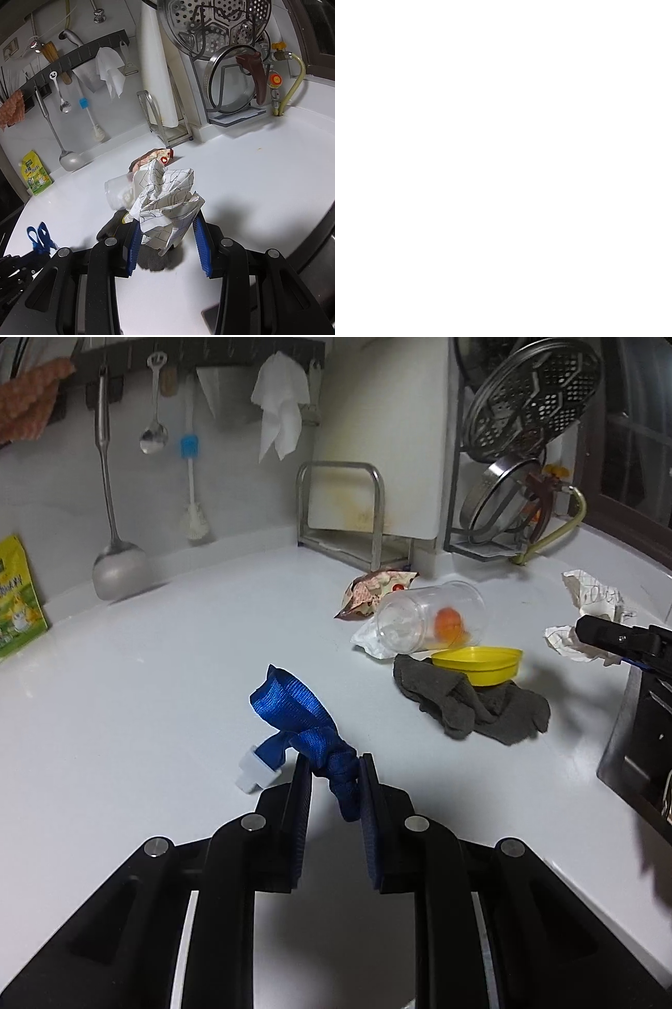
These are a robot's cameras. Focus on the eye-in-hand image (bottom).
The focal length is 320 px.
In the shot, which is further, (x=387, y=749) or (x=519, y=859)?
(x=387, y=749)

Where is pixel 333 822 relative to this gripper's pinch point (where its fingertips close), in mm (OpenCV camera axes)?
(-1, 46, 38)

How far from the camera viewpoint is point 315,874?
14.1cm

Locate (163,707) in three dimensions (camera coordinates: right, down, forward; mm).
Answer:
(-143, 27, 235)

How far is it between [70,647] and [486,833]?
48.1cm

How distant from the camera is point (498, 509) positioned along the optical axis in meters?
0.361

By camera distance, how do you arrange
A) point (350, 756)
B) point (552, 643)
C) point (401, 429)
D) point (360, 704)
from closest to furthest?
point (350, 756) → point (552, 643) → point (360, 704) → point (401, 429)

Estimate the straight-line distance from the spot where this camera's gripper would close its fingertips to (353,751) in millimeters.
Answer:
15

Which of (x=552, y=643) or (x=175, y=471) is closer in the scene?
(x=552, y=643)

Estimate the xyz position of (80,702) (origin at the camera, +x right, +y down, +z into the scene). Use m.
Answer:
(-0.247, 0.026, 0.233)

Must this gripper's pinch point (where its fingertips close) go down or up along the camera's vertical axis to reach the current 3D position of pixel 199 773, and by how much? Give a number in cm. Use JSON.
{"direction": "down", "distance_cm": 2.7}

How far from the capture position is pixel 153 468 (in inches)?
13.91

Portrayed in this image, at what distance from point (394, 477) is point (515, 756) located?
1.190ft

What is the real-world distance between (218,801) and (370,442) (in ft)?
1.556

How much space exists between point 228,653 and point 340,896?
23.9 centimetres

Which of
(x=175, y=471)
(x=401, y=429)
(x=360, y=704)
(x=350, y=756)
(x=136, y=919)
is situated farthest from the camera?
(x=175, y=471)

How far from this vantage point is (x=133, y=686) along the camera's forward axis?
0.254 m

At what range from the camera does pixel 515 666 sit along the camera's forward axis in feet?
0.716

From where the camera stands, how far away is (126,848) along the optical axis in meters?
0.138

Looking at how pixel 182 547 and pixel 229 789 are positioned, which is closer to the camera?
pixel 229 789

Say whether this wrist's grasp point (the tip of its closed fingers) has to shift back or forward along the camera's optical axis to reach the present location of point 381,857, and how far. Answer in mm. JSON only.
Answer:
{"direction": "back", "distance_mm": 62}

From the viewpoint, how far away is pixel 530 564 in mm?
585

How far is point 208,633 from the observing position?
32.6cm

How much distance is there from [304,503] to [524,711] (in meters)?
0.516

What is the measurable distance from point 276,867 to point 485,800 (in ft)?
0.530

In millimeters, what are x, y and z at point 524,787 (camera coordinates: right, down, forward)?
(131, 78, 180)

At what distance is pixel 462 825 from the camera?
6.40 inches
